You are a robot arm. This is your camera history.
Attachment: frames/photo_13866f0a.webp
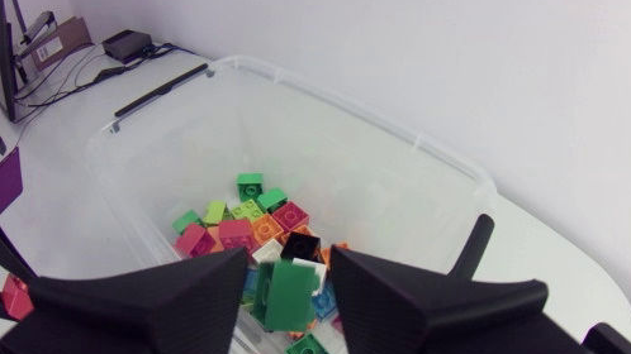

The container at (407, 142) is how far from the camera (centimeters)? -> 20.2cm.
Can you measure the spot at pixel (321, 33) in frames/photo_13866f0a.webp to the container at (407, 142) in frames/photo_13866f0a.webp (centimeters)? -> 33.3cm.
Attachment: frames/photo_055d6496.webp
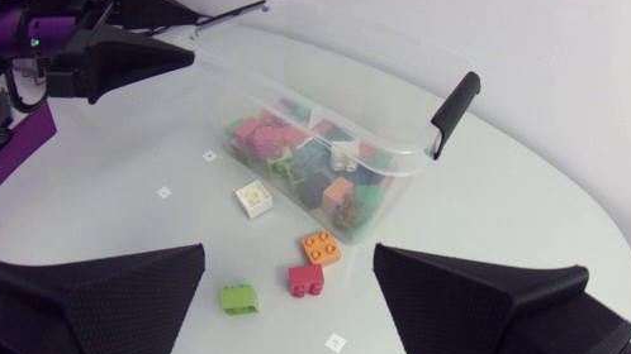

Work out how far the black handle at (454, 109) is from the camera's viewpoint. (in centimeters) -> 18.1cm.
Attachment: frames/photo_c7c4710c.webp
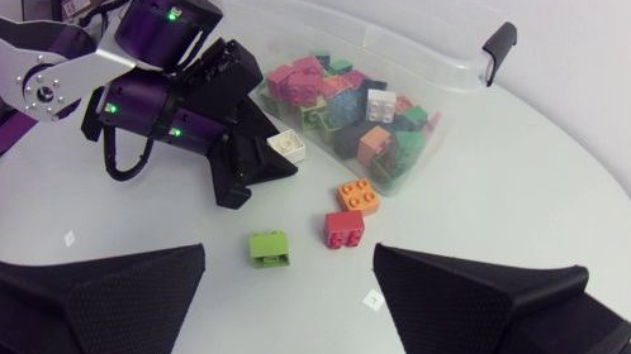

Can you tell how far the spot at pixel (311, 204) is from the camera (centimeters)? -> 28.9cm.
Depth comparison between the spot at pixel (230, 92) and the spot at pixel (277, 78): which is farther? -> The spot at pixel (277, 78).
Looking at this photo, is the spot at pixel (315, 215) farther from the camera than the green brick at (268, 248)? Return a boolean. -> True
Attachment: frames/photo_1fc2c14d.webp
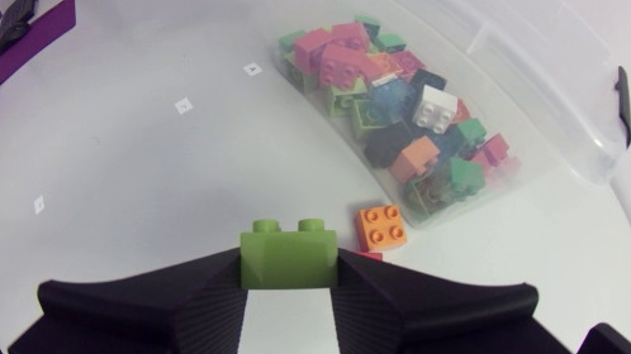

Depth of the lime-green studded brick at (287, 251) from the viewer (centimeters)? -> 8.9cm.
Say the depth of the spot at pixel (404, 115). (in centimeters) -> 17.0cm.
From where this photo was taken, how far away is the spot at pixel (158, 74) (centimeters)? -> 28.3cm.
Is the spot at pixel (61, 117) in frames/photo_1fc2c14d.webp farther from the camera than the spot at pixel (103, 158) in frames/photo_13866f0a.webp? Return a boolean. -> True
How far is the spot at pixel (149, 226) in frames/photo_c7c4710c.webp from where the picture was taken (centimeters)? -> 26.6cm.
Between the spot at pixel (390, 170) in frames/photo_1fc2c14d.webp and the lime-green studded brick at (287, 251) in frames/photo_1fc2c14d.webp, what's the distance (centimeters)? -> 14.0cm.
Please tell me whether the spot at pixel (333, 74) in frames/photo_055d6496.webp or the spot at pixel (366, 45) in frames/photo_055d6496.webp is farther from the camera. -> The spot at pixel (333, 74) in frames/photo_055d6496.webp.
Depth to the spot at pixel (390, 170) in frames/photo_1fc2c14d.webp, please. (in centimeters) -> 21.0cm.
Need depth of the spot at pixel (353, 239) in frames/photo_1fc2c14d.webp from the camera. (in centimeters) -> 22.0cm.
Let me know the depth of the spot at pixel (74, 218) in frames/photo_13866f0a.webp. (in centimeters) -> 33.4cm.
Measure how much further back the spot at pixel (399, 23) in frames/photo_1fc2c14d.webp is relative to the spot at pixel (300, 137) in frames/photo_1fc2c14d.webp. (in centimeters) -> 10.2cm.
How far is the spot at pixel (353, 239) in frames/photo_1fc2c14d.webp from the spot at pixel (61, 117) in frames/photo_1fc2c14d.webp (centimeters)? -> 36.4cm.
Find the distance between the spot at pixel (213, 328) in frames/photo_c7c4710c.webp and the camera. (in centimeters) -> 21.1cm.
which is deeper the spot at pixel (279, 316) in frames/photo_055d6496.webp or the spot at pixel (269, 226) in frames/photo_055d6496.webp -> The spot at pixel (269, 226) in frames/photo_055d6496.webp.
